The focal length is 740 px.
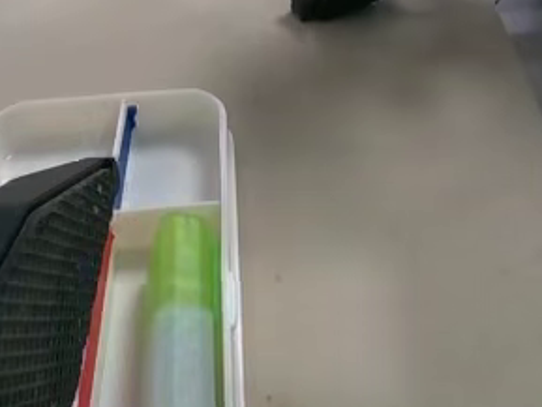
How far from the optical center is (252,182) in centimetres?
26.0

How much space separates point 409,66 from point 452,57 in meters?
0.021

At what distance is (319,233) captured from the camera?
0.244m

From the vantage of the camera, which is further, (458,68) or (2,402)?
(458,68)

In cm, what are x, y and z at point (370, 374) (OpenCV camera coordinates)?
(2.8, 4.7, 20.9)

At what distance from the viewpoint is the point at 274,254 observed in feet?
0.782

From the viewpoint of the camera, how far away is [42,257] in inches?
3.12

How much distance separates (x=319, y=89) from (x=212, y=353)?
0.440 feet

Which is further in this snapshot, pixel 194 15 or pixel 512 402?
pixel 194 15

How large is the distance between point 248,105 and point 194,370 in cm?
12.6

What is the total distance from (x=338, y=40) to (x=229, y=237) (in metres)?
0.131

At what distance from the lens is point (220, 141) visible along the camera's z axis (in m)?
0.254

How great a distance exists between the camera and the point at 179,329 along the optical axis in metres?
0.198

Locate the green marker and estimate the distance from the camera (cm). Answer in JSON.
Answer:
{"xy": [177, 392], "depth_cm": 19.0}

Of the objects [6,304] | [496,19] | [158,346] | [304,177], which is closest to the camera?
[6,304]

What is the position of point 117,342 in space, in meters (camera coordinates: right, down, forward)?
(-0.043, 0.039, 0.216)

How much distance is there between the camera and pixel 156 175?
0.259 metres

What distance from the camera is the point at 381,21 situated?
33.0cm
